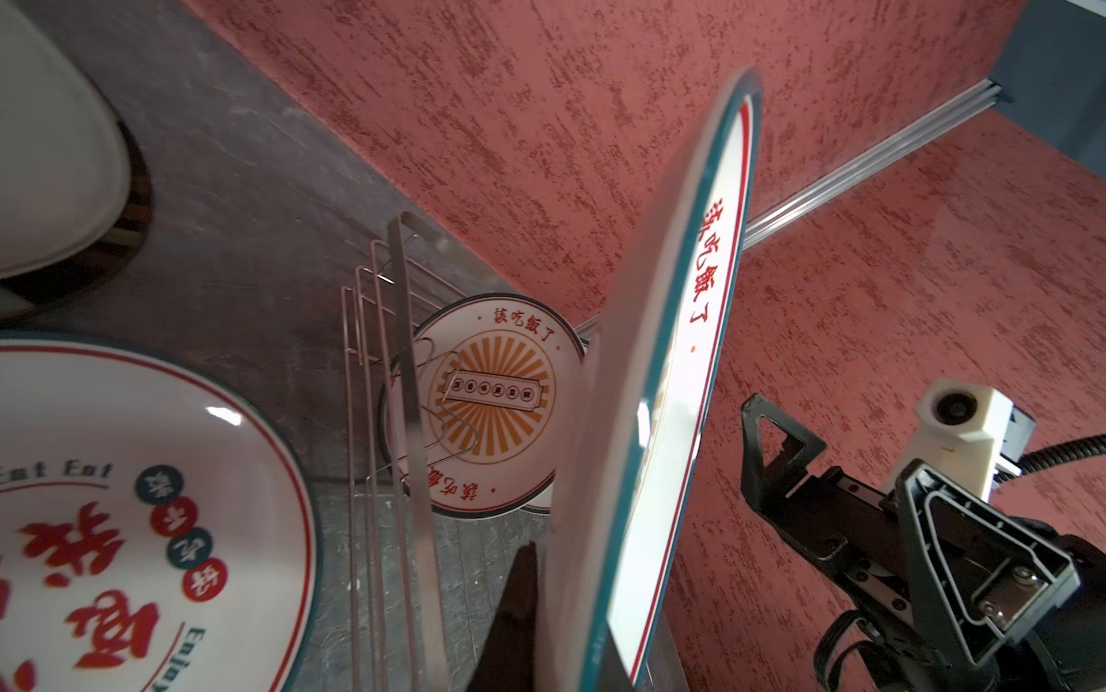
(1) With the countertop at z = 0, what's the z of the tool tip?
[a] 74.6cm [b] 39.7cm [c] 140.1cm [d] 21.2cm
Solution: d
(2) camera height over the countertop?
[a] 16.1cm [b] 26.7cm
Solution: b
